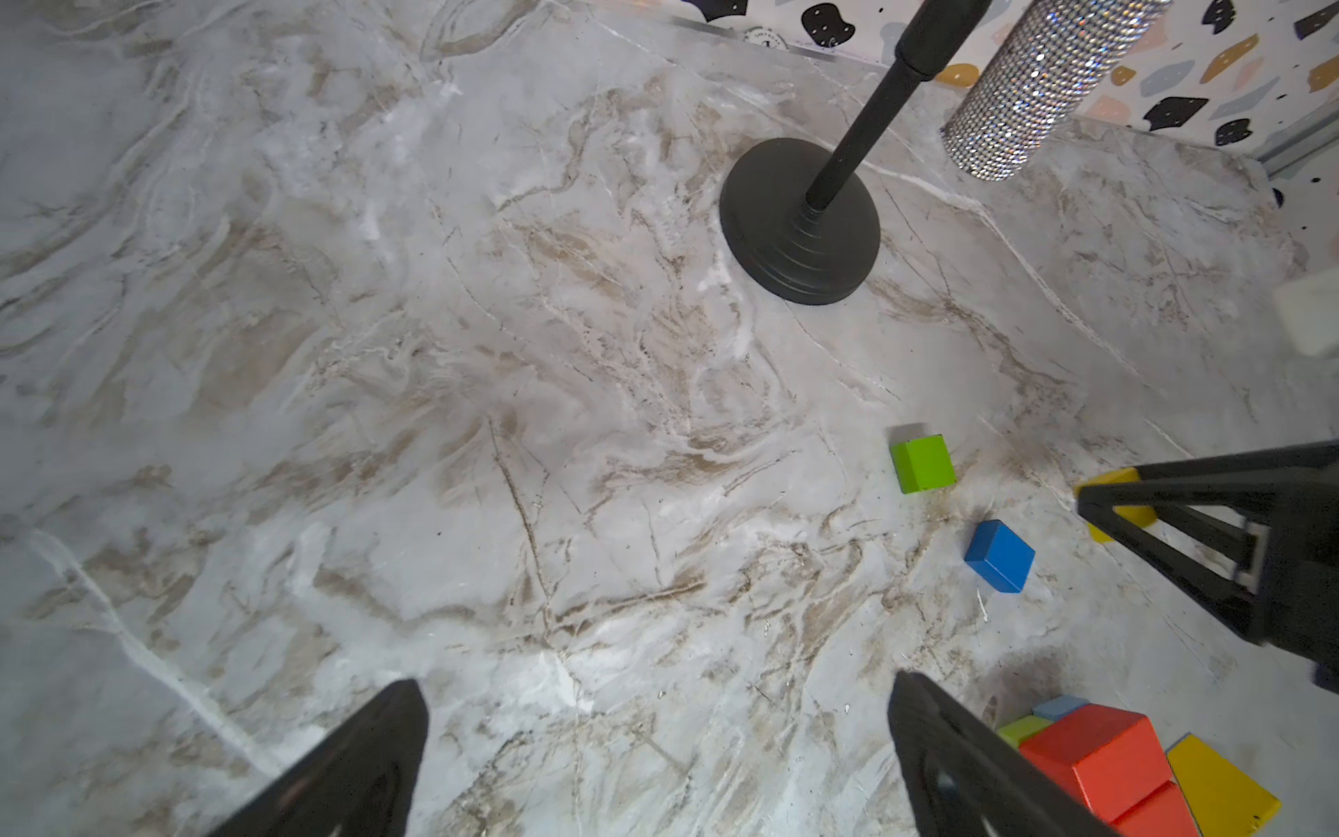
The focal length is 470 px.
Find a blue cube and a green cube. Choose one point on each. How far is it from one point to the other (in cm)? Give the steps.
Blue cube: pixel (997, 553), depth ≈ 28.5 cm
Green cube: pixel (923, 463), depth ≈ 28.8 cm
Gap across the image ≈ 6.7 cm
Depth gap = 28.8 - 28.5 = 0.3 cm
Straight-line distance = √(gap across the image² + depth gap²) = √(6.7² + 0.3²) = 6.7 cm
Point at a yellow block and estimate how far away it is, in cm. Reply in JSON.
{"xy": [1206, 789], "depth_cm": 28.5}
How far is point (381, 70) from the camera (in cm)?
28.0
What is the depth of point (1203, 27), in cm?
41.4
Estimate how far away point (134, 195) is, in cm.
23.1
